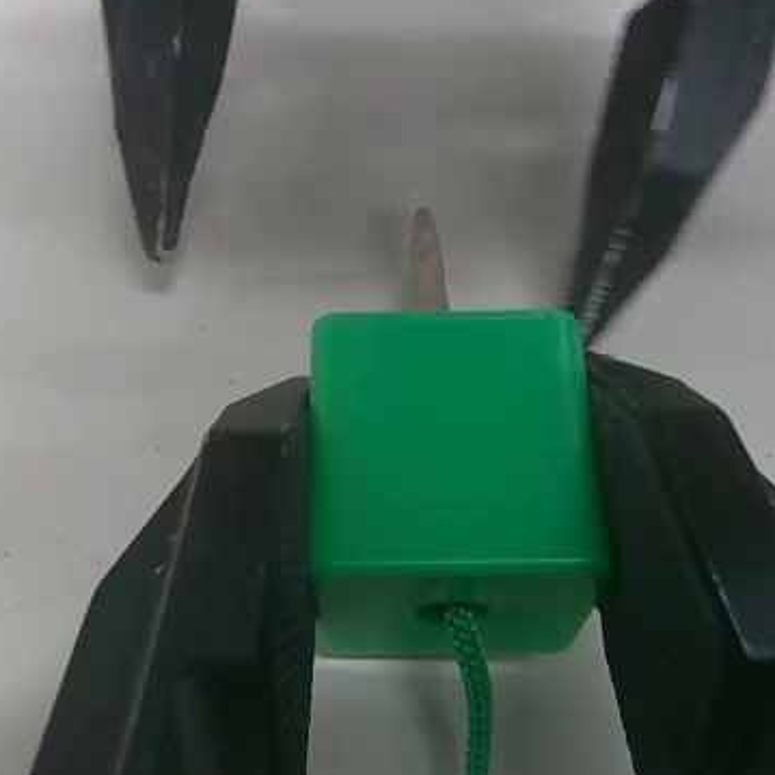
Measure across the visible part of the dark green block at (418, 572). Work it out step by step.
Physical span: about 2.6 cm
Endpoints: (314, 574), (607, 571)
Apparent span = sqrt((607 - 314)^2 + (574 - 571)^2) = 293 px
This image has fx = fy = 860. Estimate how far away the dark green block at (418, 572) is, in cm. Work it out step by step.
Distance from the camera = focal length * physical span / apparent span = 860 * 2.6 / 293 = 7.6 cm
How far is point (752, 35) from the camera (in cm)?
10.3
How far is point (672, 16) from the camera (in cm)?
10.5
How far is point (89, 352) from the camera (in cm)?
11.4
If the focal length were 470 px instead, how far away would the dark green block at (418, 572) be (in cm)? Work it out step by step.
Distance from the camera = focal length * physical span / apparent span = 470 * 2.6 / 293 = 4.2 cm
